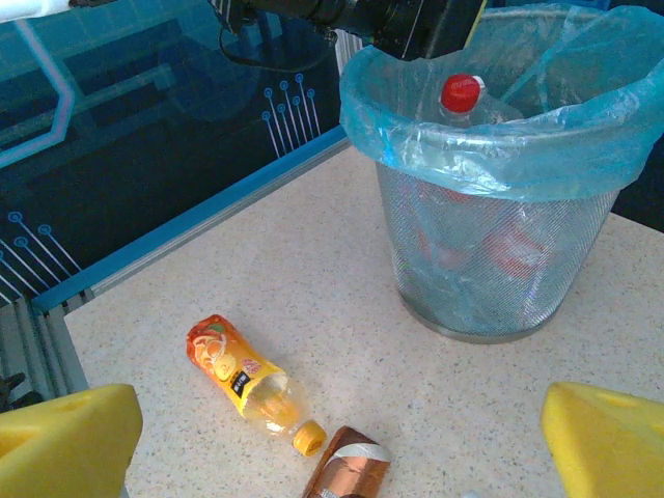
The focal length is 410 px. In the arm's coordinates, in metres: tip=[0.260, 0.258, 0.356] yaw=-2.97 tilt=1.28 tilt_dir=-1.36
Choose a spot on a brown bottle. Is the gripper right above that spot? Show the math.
Brown bottle: at (348, 472)
Where the gripper would land: below the picture
Gap right in the picture ~ -0.033 m
Gap up in the picture ~ 0.079 m
Picture right, in the arm's axes = (cos(yaw), sin(yaw)) = (cos(-2.97), sin(-2.97)) = (-0.985, -0.171)
Picture up, in the arm's axes = (-sin(yaw), cos(yaw)) = (0.171, -0.985)
Move = gap right * picture right + gap up * picture up = -0.033 * (-0.985, -0.171) + 0.079 * (0.171, -0.985) = (0.046, -0.072) m
Target = tip + move = (0.260, 0.258) + (0.046, -0.072) = (0.306, 0.186) m
Distance to move = sqrt(0.046**2 + (-0.072)**2) = 0.085 m
Lined up (within 0.02 m)? 0.085 >= 0.02, so no
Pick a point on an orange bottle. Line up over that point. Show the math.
Orange bottle: at (240, 379)
Where the gripper would land: below the picture
Gap right in the picture ~ -0.143 m
Gap up in the picture ~ 0.174 m
Picture right, in the arm's axes = (cos(yaw), sin(yaw)) = (cos(-2.97), sin(-2.97)) = (-0.985, -0.171)
Picture up, in the arm's axes = (-sin(yaw), cos(yaw)) = (0.171, -0.985)
Move = gap right * picture right + gap up * picture up = -0.143 * (-0.985, -0.171) + 0.174 * (0.171, -0.985) = (0.171, -0.147) m
Target = tip + move = (0.260, 0.258) + (0.171, -0.147) = (0.431, 0.111) m
Distance to move = sqrt(0.171**2 + (-0.147)**2) = 0.225 m
Lined up to begin with (within 0.02 m)? 0.225 >= 0.02, so no
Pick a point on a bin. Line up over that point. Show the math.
Bin: at (488, 250)
Where the gripper would land: below the picture
Gap right in the picture ~ 0.108 m
Gap up in the picture ~ 0.213 m
Picture right, in the arm's axes = (cos(yaw), sin(yaw)) = (cos(-2.97), sin(-2.97)) = (-0.985, -0.171)
Picture up, in the arm's axes = (-sin(yaw), cos(yaw)) = (0.171, -0.985)
Move = gap right * picture right + gap up * picture up = 0.108 * (-0.985, -0.171) + 0.213 * (0.171, -0.985) = (-0.070, -0.228) m
Target = tip + move = (0.260, 0.258) + (-0.070, -0.228) = (0.190, 0.030) m
Distance to move = sqrt((-0.070)**2 + (-0.228)**2) = 0.239 m
Lined up to begin with (within 0.02 m)? 0.239 >= 0.02, so no
